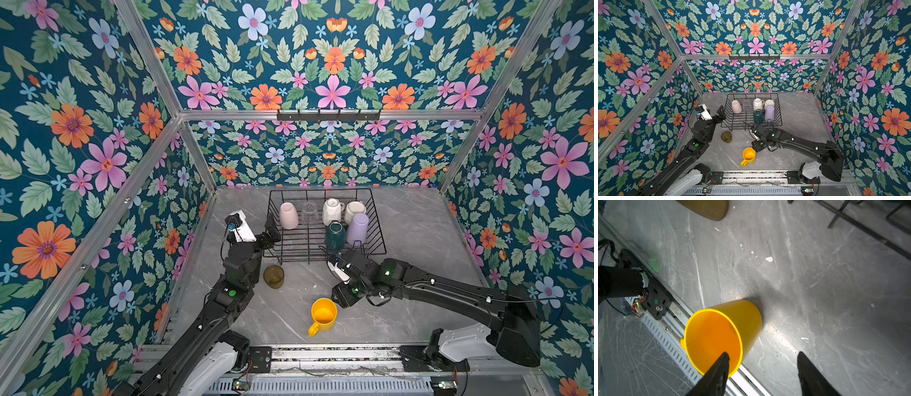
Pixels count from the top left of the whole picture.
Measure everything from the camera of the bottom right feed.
The remaining forward travel before the fingers are even with the upright yellow plastic mug at x=719, y=332 is seventy-eight millimetres.
